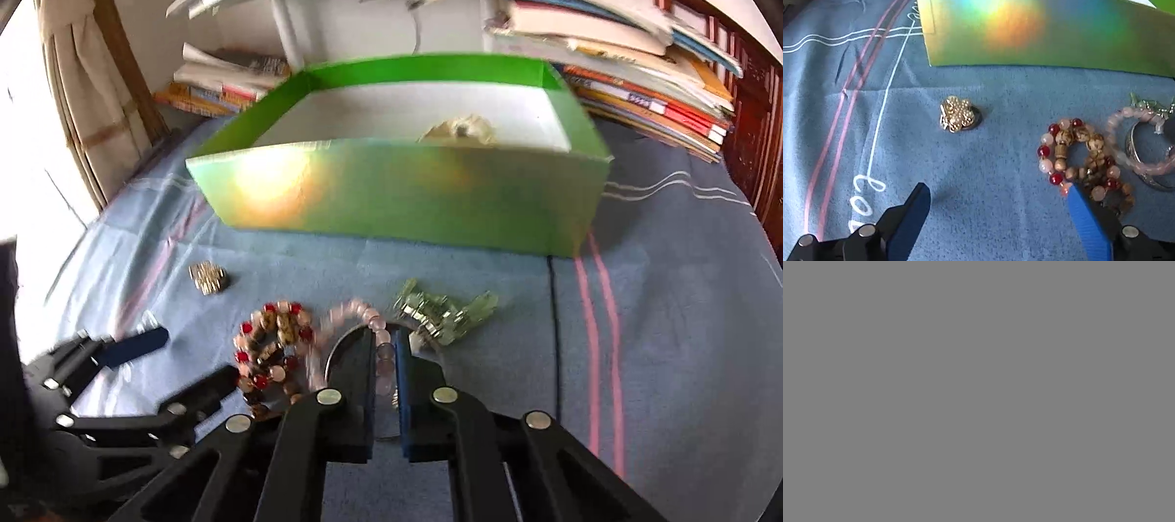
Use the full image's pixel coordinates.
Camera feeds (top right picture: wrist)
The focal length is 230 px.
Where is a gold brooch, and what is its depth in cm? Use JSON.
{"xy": [958, 114], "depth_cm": 14.2}
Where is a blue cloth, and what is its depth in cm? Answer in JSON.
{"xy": [811, 112], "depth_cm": 15.3}
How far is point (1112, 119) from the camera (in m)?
0.160
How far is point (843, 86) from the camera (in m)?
0.173
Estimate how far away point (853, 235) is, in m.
0.065
